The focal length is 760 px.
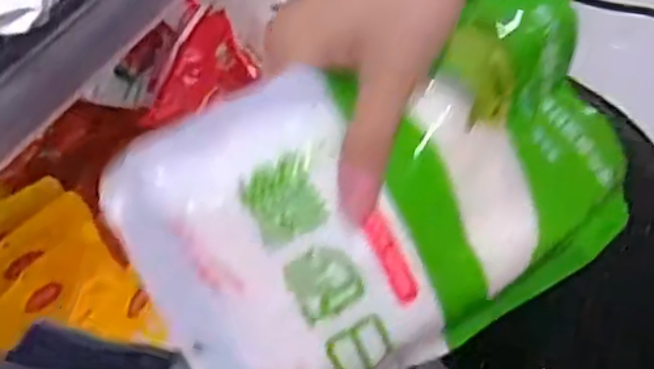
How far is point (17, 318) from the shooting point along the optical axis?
0.611 metres

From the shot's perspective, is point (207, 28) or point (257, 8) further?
point (257, 8)

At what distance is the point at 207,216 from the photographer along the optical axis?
0.913ft

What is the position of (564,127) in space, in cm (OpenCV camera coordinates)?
(10.9, -2.6, 34.8)

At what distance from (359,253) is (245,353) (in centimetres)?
6.0

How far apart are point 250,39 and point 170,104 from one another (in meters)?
0.187

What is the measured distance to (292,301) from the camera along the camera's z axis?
0.953 ft

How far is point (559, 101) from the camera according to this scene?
0.353m

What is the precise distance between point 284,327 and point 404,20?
0.420 ft

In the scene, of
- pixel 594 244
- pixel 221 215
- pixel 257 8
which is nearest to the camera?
pixel 221 215

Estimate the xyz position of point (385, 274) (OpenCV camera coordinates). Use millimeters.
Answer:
(23, 35, 297)

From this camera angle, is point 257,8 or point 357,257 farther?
point 257,8

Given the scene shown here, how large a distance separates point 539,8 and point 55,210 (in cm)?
47.3

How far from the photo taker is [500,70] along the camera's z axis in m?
0.322

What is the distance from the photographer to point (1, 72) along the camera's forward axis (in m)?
0.440

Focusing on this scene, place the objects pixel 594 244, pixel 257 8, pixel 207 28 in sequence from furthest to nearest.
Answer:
pixel 257 8
pixel 207 28
pixel 594 244

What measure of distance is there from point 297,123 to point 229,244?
0.170 ft

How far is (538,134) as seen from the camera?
1.129 ft

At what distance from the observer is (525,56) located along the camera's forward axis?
329 mm

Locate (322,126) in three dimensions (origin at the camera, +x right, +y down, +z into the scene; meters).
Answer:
(-0.002, -0.022, 0.289)

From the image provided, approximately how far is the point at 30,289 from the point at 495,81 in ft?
1.484

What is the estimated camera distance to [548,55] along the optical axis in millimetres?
339
